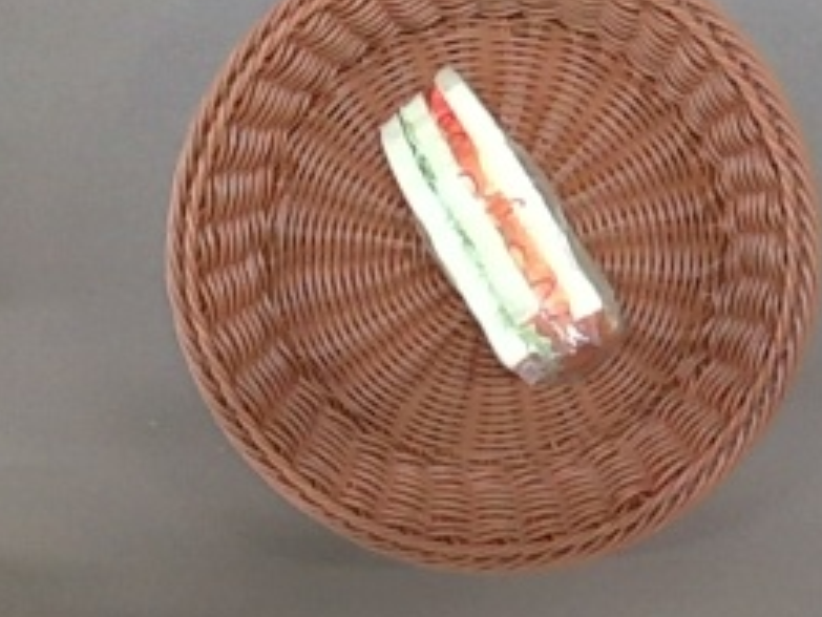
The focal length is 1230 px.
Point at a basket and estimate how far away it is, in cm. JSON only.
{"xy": [253, 303], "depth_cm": 58.2}
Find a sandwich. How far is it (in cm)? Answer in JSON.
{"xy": [496, 225], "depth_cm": 50.2}
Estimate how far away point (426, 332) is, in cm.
59.8
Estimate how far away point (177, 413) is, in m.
0.616
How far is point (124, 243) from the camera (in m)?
0.600
